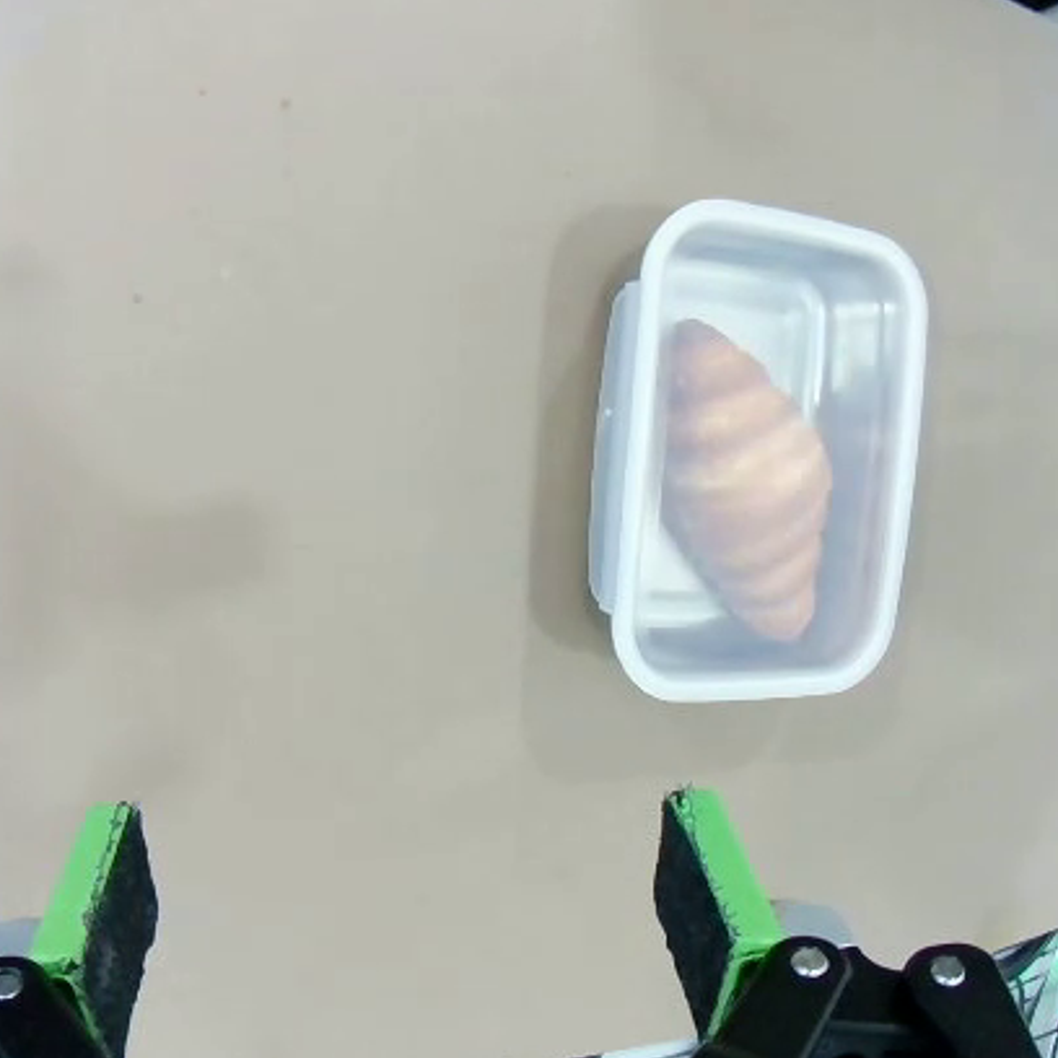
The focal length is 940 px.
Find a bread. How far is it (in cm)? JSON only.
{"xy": [750, 481], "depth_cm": 41.5}
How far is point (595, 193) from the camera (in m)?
0.38
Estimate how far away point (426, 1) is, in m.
0.34
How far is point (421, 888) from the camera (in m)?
0.42
